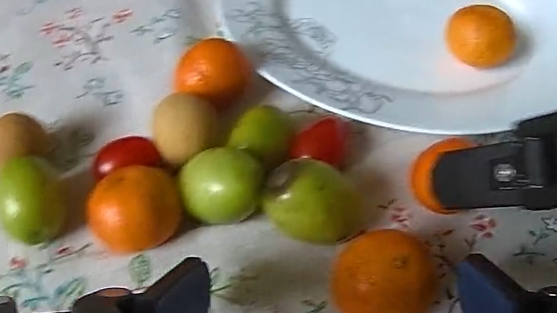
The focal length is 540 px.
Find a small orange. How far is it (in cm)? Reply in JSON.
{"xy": [382, 284], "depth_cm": 15.7}
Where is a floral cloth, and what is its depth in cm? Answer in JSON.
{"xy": [69, 20], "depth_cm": 27.9}
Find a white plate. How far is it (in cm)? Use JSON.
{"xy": [338, 10], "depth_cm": 29.3}
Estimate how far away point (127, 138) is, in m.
0.20
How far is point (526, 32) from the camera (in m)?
0.30
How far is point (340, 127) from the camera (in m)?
0.22
